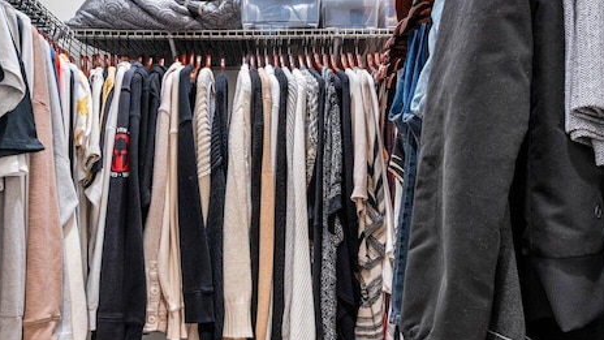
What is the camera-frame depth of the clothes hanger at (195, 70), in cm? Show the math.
Opposite edges: (199, 54), (192, 82)
Physical span parallel to the image plane: about 9.1 cm
Span in pixels = sqrt((199 - 192)^2 + (82 - 54)^2) = 29 px
Focal length: about 540 px
Depth = focal length * physical span / span in pixels = 540 * 9.1 / 29 = 169.4 cm
